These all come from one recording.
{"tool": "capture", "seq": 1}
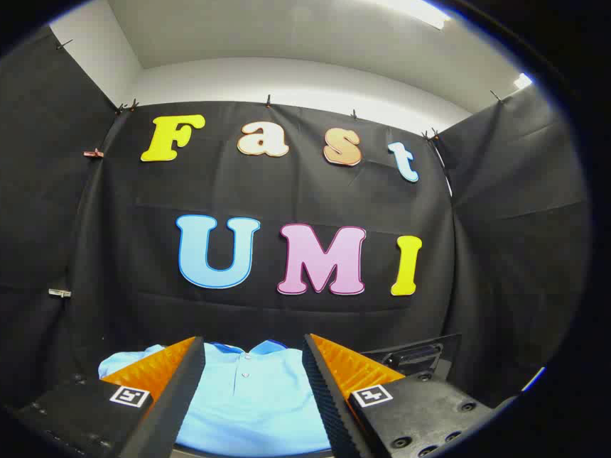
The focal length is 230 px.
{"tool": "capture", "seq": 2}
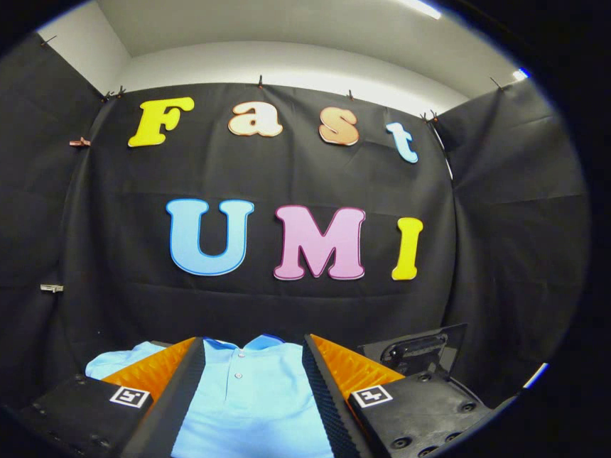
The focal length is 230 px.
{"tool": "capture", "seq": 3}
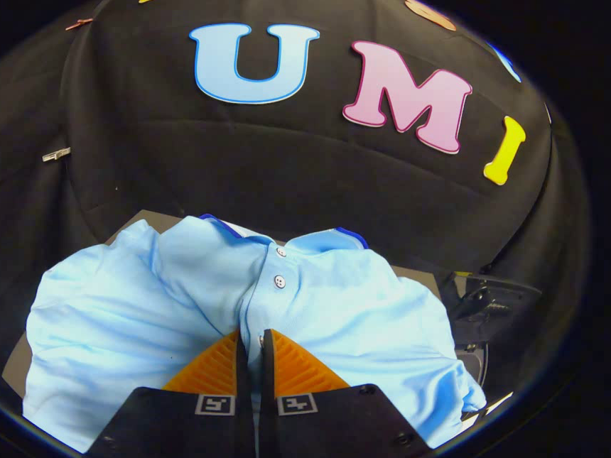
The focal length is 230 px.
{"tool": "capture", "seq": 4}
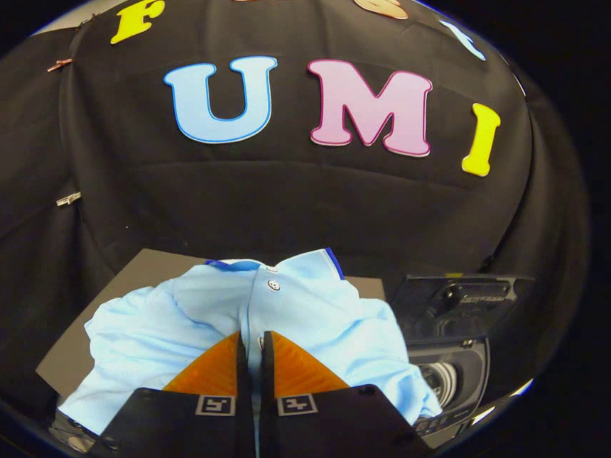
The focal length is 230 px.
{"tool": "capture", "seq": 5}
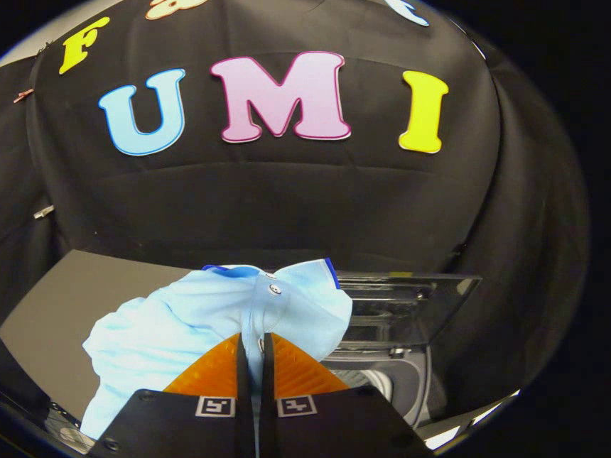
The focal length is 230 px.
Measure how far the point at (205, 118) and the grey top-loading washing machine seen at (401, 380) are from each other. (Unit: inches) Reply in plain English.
The point at (205, 118) and the grey top-loading washing machine seen at (401, 380) are 35.5 inches apart.
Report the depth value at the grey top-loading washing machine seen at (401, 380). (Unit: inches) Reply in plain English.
The grey top-loading washing machine seen at (401, 380) appears at a camera distance of 14.4 inches.
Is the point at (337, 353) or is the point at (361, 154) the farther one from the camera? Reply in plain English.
Depth comparison of the point at (337, 353) and the point at (361, 154): the farther is the point at (361, 154).
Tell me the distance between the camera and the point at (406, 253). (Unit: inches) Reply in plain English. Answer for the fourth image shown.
The range from the camera to the point at (406, 253) is 33.4 inches.
